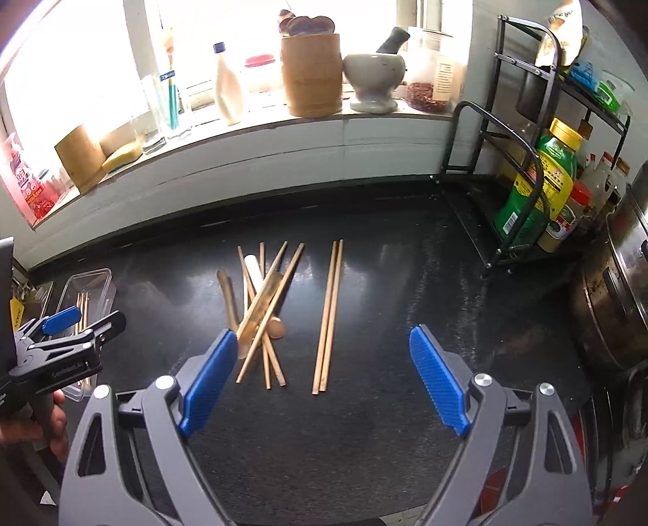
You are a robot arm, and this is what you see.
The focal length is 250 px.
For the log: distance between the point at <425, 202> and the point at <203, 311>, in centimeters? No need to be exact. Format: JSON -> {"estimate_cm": 45}
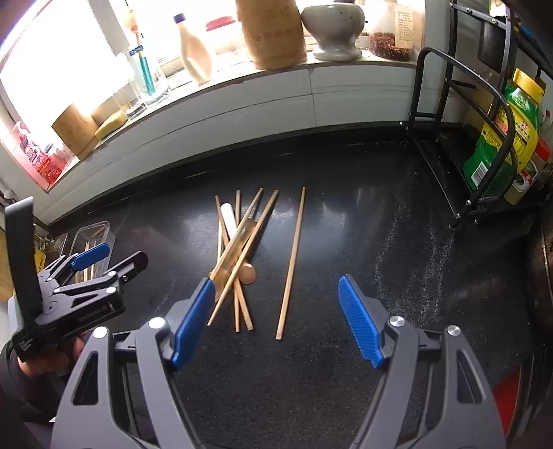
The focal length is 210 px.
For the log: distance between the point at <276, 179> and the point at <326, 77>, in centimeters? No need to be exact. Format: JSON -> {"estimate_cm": 21}
